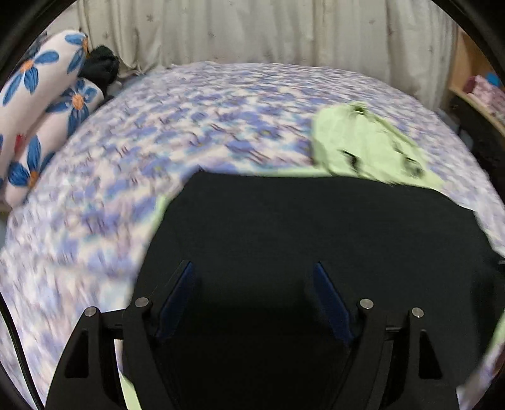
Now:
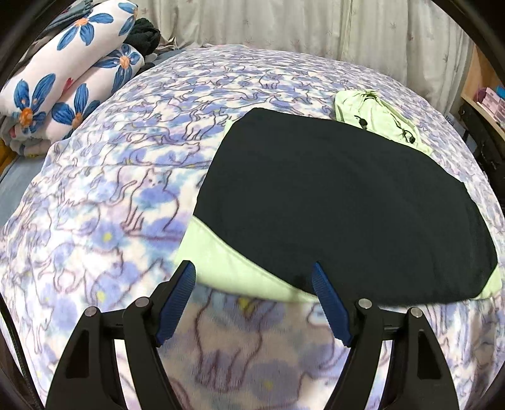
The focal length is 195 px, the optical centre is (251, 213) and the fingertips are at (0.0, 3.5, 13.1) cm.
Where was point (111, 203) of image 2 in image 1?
[55, 318]
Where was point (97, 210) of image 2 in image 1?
[47, 323]
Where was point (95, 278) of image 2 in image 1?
out of view
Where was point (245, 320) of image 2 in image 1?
out of view
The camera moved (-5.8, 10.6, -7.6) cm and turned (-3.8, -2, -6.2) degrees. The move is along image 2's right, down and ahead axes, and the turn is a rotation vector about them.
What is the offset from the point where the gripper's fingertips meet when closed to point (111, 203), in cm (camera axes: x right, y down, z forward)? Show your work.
Same point in image 1: (55, 318)
Lens distortion: too large to triangulate
Depth ≈ 20.4 cm
Right of the camera ≈ -18.0 cm
Down from the camera ≈ -1.3 cm
Offset = (right, down, depth) - fingertips = (-18.0, -1.3, 20.4) - (0.0, 3.5, 13.1) = (-18.0, -4.8, 7.3) cm
Between the fingers? no
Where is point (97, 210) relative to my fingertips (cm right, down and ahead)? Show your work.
Same point in image 1: (47, 323)
Lens distortion: too large to triangulate
Depth ≈ 19.7 cm
Right of the camera ≈ -20.3 cm
Down from the camera ≈ -0.4 cm
Offset = (right, down, depth) - fingertips = (-20.3, -0.4, 19.7) - (0.0, 3.5, 13.1) = (-20.3, -3.9, 6.6) cm
Between the fingers? no
